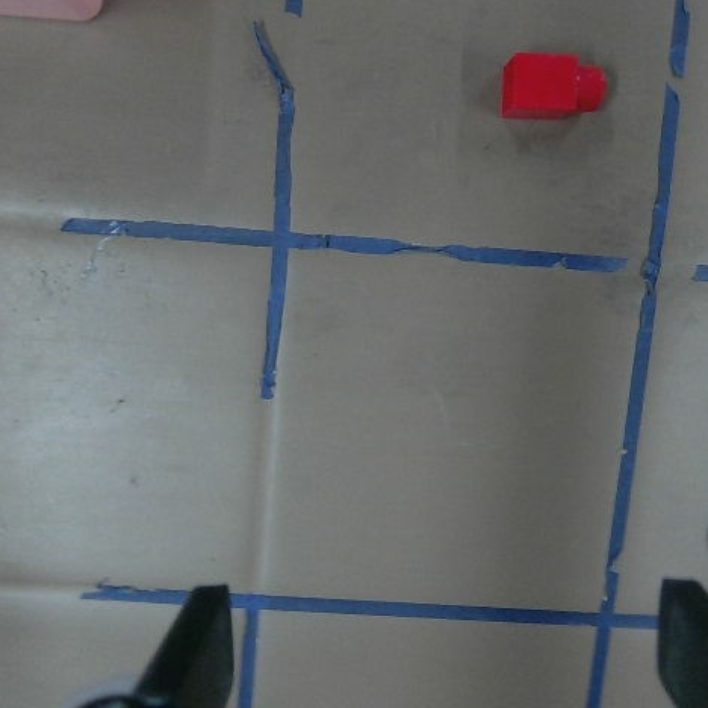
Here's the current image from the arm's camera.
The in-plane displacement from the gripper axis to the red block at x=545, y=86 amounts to 74 millimetres to the right and 180 millimetres up.
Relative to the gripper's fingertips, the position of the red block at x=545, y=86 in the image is higher.
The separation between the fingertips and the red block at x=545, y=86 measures 324 millimetres.
